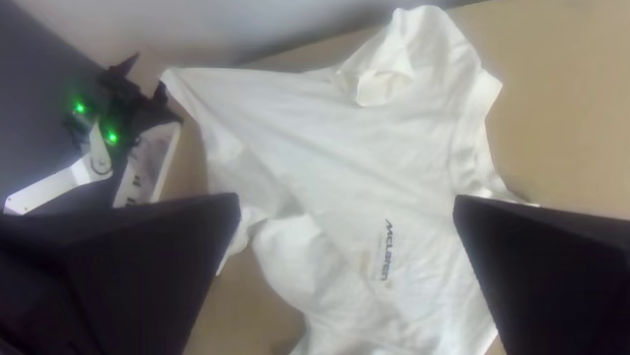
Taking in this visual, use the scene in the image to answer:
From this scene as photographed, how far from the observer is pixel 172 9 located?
0.841 m

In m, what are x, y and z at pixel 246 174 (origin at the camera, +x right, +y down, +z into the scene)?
(-0.111, -0.003, 0.563)

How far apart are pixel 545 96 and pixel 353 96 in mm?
258

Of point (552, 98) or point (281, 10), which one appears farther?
point (281, 10)

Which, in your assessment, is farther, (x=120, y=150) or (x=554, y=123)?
(x=120, y=150)

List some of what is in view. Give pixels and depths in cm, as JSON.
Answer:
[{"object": "t-shirt", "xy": [339, 157], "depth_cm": 46.9}]

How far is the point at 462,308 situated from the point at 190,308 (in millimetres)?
301

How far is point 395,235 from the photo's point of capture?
0.381 meters

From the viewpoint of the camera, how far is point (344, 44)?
58.3 centimetres

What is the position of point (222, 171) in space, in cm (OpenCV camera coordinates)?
(-16.0, -0.7, 58.8)

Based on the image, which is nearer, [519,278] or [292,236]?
[519,278]

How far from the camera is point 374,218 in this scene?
40.5cm

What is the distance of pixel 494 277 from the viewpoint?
81 mm

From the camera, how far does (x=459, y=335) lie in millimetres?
301

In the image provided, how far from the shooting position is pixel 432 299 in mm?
329

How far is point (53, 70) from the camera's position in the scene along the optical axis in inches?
50.08

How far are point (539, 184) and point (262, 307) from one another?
0.398 m

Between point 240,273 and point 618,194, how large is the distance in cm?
52.2
